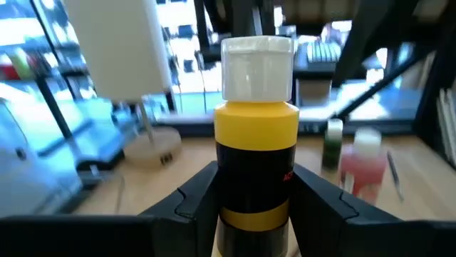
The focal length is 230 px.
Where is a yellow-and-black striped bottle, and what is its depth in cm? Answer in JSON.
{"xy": [255, 121], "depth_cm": 7.7}
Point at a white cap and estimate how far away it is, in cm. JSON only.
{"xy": [257, 56], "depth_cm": 7.6}
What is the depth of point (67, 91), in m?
3.50
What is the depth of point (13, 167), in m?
2.17
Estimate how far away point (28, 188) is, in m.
1.86
